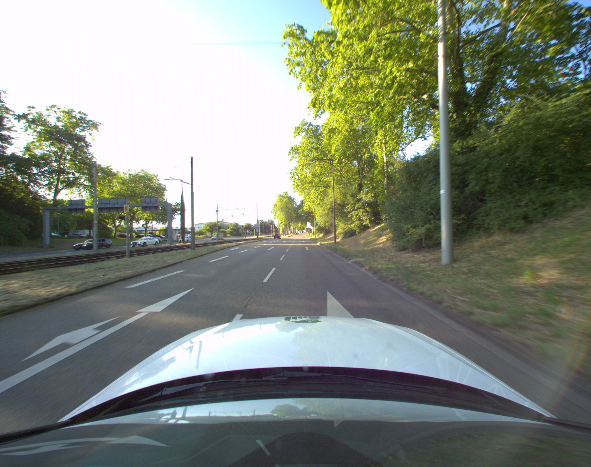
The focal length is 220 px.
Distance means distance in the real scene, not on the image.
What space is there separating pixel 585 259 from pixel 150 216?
64834mm

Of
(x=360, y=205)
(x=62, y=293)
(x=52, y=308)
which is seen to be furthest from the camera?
(x=360, y=205)

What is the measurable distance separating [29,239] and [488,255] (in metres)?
51.9

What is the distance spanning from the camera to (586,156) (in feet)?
29.5

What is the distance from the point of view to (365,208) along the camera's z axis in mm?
27577

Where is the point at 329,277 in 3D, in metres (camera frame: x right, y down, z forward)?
(1.03, 1.57, 7.72)

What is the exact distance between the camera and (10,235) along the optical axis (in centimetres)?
2845

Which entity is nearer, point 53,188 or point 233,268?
point 233,268

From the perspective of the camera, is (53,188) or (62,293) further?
(53,188)

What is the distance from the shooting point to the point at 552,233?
20.9 feet

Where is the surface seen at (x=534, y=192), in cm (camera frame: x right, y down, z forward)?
(849, -141, 800)

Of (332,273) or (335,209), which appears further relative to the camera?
(335,209)

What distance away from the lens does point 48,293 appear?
217 inches

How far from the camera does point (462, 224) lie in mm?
9884

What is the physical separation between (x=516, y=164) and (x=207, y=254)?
59.0 ft

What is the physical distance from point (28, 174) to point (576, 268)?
50.1 meters

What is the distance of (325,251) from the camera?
18.5 m

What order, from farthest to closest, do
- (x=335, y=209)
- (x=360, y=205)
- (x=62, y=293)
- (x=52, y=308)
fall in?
(x=335, y=209)
(x=360, y=205)
(x=62, y=293)
(x=52, y=308)

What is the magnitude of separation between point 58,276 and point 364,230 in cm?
2578

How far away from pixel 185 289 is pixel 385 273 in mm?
6177

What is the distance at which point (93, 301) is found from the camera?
535cm

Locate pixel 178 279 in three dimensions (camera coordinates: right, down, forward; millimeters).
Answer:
(-4341, 1663, 7939)

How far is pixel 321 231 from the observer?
58147mm
